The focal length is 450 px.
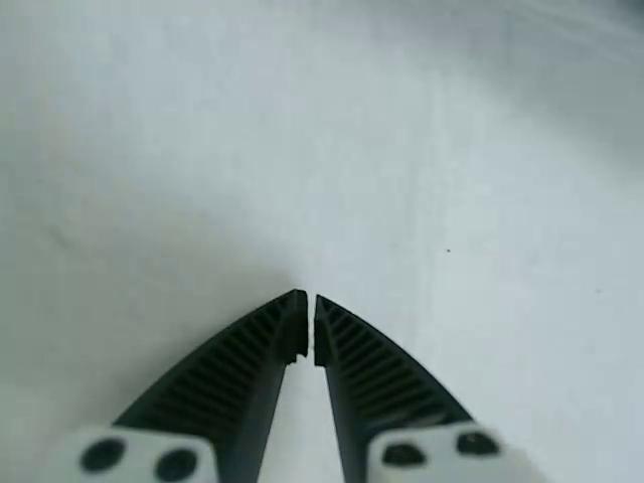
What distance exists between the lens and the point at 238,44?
124 mm

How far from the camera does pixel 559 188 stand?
144 millimetres

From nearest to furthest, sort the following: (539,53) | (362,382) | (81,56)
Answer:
1. (362,382)
2. (81,56)
3. (539,53)

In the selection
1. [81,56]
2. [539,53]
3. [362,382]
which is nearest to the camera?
[362,382]

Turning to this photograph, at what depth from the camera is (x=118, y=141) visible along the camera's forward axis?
118 millimetres

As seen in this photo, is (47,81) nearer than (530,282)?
Yes

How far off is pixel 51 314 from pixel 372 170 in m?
0.093

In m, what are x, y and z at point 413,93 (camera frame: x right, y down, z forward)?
(0.024, -0.044, 0.134)

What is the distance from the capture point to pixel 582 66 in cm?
14.5

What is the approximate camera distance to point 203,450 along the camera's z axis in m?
0.074

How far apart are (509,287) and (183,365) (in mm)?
98

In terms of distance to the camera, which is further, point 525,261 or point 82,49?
point 525,261

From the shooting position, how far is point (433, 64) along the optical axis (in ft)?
0.444

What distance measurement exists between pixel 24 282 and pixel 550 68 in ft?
0.532

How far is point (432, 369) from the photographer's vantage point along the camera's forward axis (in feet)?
0.448

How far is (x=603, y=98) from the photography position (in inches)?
5.79

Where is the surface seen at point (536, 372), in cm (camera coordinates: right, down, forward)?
(6.5, 4.1, 14.4)

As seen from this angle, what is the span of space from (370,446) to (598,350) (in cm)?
10.7

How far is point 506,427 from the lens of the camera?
5.61 inches

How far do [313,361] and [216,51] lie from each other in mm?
89

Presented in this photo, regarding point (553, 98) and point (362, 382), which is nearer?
point (362, 382)

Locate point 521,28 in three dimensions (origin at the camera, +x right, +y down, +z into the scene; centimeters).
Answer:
(5.9, -6.6, 14.1)

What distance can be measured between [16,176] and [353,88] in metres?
0.091
